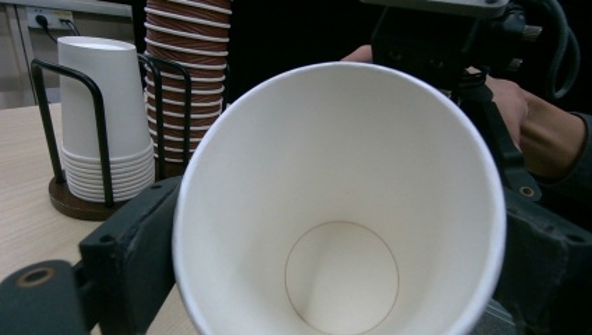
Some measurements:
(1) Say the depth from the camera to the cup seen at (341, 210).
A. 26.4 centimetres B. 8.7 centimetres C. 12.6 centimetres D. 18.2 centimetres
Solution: C
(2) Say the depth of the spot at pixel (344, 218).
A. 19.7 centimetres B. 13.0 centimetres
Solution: B
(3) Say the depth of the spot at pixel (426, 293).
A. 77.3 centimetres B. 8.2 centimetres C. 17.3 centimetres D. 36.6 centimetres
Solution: B
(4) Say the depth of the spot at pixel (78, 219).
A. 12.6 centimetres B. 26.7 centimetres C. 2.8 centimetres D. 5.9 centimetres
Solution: B
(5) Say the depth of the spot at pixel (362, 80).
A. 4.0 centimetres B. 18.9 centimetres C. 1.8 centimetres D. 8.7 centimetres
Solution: D
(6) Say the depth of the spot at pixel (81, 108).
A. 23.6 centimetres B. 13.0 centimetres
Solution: A
